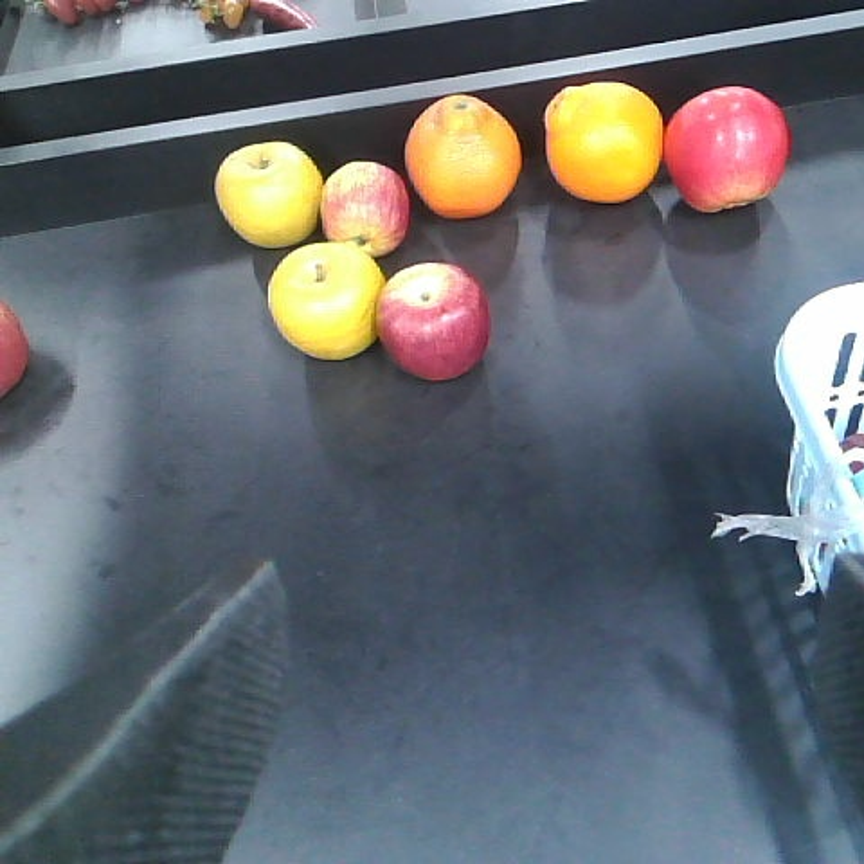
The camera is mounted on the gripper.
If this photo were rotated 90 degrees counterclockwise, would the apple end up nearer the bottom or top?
top
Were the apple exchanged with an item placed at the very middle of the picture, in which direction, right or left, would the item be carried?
right
